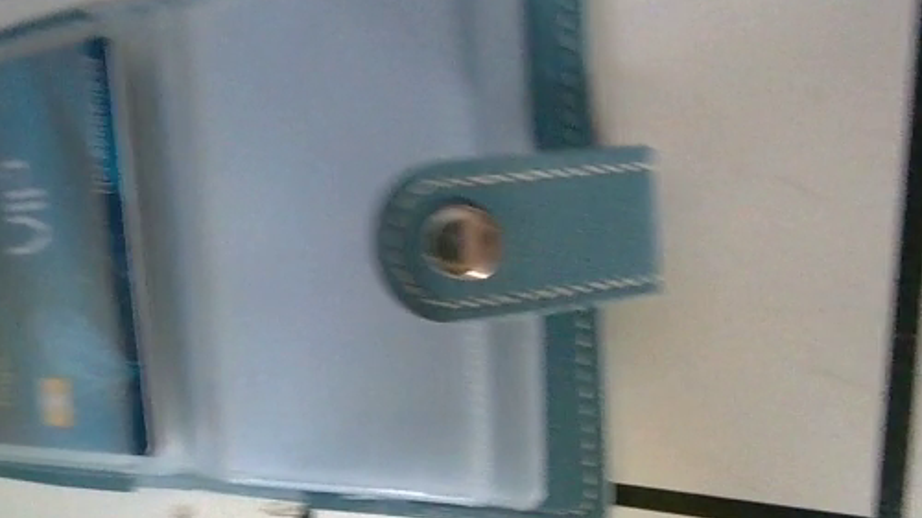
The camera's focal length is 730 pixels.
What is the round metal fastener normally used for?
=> Snapping something closed
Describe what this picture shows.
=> A blue-green card holder with clear plastic sleeves and a stitched tab with a metal snap lies open on a pale surface with dark lines, with a blue card partly in view on the left.
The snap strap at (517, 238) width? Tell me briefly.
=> Just about 2.2 cm.
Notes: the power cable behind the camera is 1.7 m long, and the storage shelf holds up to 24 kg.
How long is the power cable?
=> The power cable is 1.7 m long.
